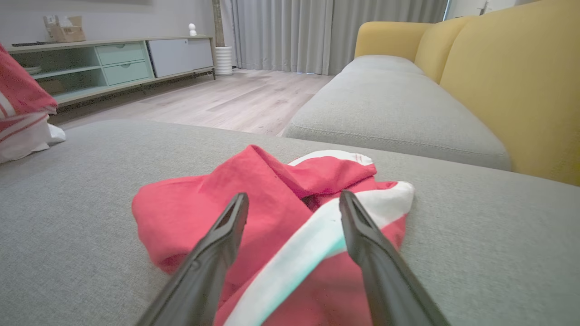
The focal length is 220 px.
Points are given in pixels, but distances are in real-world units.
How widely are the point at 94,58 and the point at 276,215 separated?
7.643 feet

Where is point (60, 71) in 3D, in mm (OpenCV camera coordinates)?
(-1609, -642, 1533)

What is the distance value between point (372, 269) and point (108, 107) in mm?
2514

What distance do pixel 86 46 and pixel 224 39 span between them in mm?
2211

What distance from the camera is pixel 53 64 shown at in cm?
162.0

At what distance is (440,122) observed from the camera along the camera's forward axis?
0.563m

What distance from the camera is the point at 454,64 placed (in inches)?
45.19

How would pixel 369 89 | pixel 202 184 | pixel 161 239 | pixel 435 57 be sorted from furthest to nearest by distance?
pixel 435 57, pixel 369 89, pixel 202 184, pixel 161 239

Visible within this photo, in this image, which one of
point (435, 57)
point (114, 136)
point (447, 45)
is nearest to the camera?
point (114, 136)

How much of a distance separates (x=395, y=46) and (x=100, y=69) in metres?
2.694

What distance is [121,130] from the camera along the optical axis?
1.478 feet

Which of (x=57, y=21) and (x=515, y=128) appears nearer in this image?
(x=515, y=128)

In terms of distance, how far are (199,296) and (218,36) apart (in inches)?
145.75

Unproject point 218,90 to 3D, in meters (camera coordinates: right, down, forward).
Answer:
(-0.767, -0.775, 2.472)

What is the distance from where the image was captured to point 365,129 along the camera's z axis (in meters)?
0.560

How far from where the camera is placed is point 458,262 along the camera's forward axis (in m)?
0.178

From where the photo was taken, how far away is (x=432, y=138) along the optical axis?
51.9cm

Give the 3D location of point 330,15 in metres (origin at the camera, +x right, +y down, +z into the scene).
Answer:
(0.559, -2.039, 3.210)

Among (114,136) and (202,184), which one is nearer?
(202,184)

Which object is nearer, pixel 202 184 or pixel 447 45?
pixel 202 184

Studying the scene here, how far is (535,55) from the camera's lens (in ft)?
1.736

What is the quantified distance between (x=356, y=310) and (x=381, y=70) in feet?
4.616

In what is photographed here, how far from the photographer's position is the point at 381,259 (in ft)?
0.221
